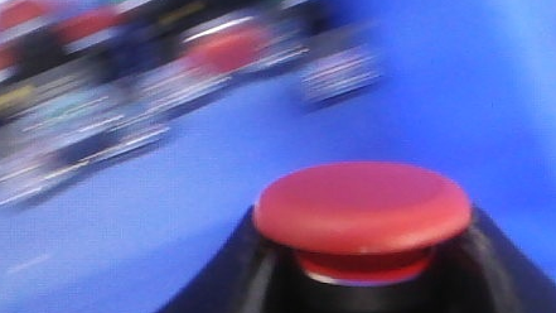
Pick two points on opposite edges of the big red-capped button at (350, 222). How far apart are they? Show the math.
Actual size ≈ 3.8 cm
Opposite edges: (254, 222), (469, 222)
Size in the image = 469 - 254 = 215 px
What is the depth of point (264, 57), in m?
0.354
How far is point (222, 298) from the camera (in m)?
0.086
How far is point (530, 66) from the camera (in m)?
0.236
